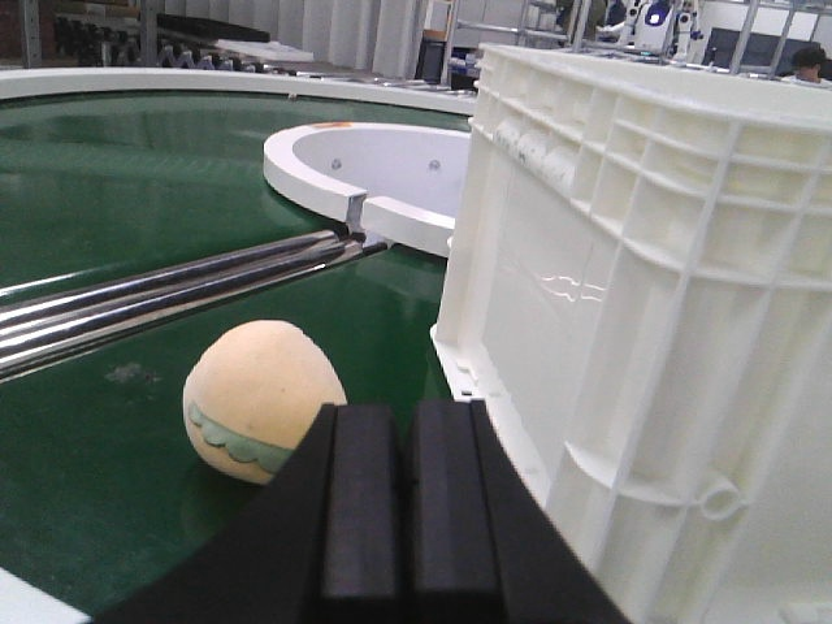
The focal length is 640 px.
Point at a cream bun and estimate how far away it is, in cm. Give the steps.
Location: (260, 398)
Opposite edges: (199, 454), (311, 340)
Size in the image = √((311 - 199)² + (454 - 340)²) = 160 px
True size ≈ 7.6 cm
Distance = focal length × true size / size in the image = 640 × 7.6 / 160 = 30.4 cm
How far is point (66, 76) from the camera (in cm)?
127.6
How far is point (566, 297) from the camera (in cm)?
29.8
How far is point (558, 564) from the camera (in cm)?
7.3
